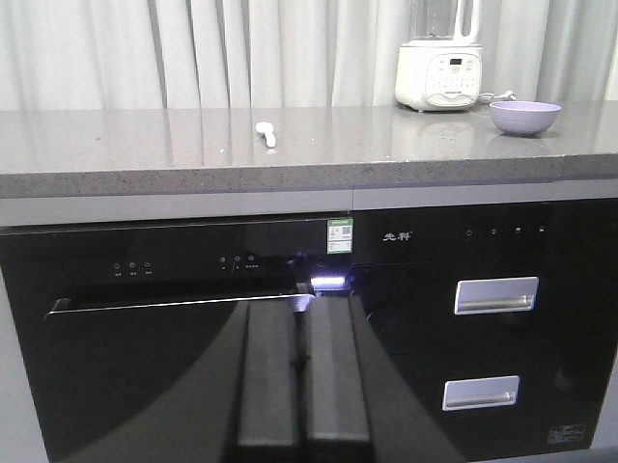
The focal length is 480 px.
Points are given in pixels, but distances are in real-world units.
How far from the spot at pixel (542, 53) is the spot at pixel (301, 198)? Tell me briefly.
About 1.025 metres.
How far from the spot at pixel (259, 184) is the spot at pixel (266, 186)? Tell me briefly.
About 0.013 metres.
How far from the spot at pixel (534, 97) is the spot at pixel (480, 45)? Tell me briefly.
About 0.349 metres.
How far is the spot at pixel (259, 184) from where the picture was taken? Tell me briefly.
About 0.799 metres.
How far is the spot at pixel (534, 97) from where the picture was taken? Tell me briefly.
Maybe 1.455 metres.
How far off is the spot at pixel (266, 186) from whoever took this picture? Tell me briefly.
It's roughly 0.801 metres from the lens.
